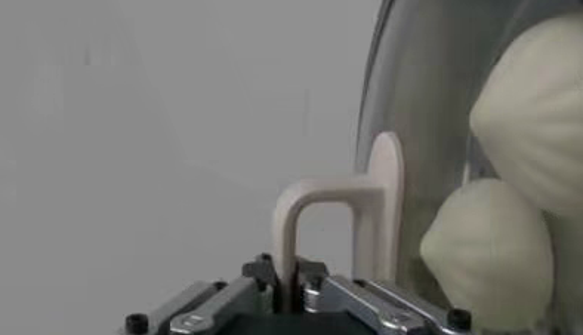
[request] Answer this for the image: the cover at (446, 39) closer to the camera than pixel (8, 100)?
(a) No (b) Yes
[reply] (b)
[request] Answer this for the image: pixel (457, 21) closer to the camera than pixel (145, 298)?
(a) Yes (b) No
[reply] (a)
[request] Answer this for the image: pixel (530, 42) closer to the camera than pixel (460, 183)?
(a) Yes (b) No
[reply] (a)
